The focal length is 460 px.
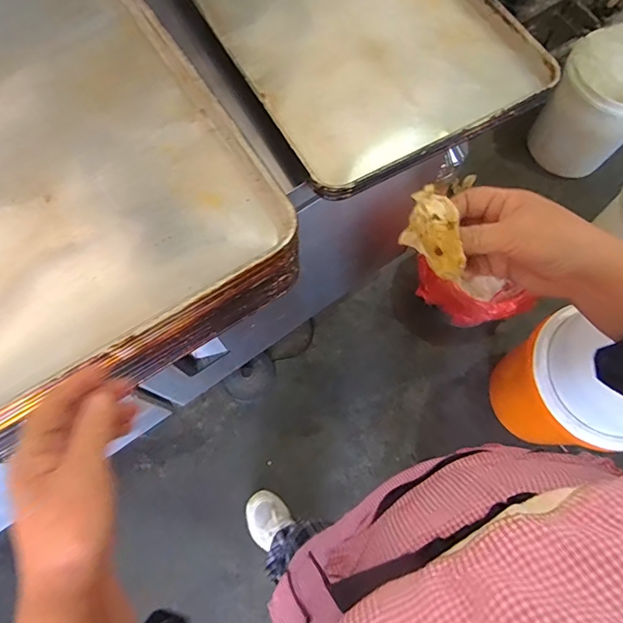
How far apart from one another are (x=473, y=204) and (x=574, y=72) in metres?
1.24

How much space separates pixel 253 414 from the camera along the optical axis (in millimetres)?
1298

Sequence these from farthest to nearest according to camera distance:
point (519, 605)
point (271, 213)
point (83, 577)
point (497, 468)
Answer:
point (271, 213), point (497, 468), point (83, 577), point (519, 605)

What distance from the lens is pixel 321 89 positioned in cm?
63.3

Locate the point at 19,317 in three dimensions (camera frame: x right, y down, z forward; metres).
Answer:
(-0.268, 0.004, 0.432)

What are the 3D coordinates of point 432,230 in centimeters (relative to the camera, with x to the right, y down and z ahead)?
(8.9, -6.0, 33.7)

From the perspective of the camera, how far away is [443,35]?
69.6 centimetres

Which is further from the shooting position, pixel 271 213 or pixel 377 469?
pixel 377 469

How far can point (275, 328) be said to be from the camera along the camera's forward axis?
1350mm

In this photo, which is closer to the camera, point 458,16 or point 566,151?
point 458,16

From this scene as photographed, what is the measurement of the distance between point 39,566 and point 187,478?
1061mm

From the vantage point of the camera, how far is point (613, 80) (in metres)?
1.20

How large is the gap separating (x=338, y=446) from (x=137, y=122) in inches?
39.67

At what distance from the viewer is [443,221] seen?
13.12 inches

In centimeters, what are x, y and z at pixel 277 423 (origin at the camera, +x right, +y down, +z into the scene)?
(-9.4, 30.2, 129.0)

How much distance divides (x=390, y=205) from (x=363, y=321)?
14.05 inches

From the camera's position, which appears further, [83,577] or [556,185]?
[556,185]

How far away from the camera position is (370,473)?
50.20 inches

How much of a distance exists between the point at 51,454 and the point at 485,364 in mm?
1273

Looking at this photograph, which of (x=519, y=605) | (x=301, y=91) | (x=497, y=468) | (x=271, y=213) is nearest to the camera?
(x=519, y=605)

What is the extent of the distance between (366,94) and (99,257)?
43.1cm

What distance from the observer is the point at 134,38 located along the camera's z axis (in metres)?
0.55

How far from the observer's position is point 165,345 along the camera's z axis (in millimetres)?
473
